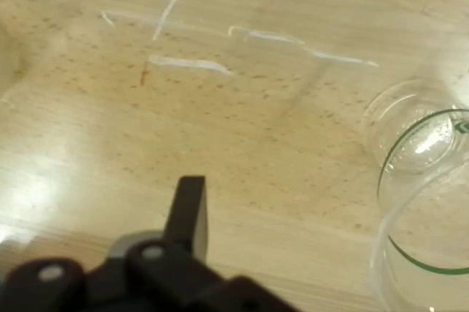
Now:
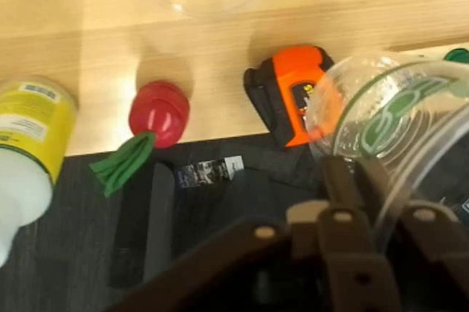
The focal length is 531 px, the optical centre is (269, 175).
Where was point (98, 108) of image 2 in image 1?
out of view
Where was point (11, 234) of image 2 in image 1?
out of view
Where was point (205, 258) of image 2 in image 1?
on the gripper
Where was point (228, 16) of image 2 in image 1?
out of view
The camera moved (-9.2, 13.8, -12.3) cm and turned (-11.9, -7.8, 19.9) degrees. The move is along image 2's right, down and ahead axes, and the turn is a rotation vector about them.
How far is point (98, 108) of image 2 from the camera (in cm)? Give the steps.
Match in image 1: out of view, so can't triangulate
Depth ≈ 49.2 cm
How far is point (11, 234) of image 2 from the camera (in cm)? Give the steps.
Match in image 1: out of view, so can't triangulate
Depth ≈ 36.4 cm
